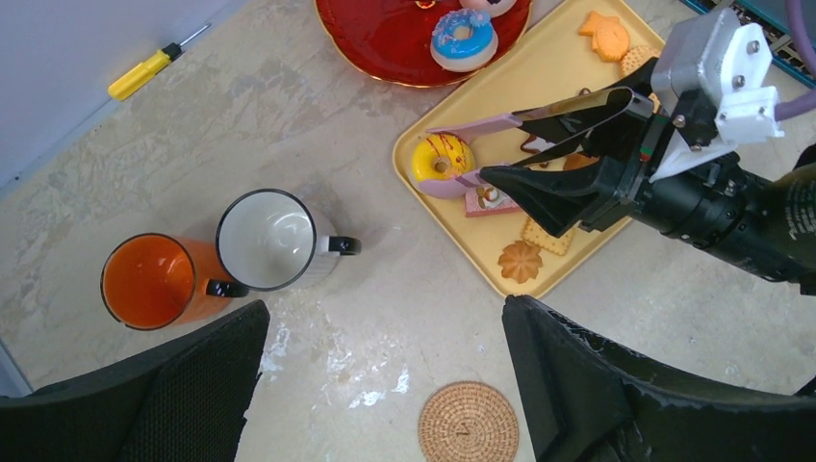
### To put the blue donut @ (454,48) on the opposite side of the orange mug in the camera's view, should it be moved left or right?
Left.

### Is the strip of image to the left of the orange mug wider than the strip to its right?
No.

